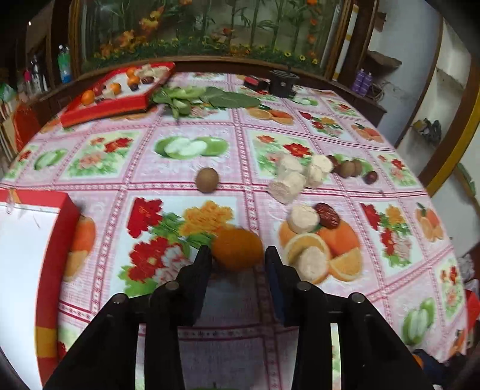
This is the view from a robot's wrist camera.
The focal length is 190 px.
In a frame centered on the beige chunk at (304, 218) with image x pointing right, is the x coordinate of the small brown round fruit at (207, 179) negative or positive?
negative
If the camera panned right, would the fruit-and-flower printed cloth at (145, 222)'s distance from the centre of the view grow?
yes
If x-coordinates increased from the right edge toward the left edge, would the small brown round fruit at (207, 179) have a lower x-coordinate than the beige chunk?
no
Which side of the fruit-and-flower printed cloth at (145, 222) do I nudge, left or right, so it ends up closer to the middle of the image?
left
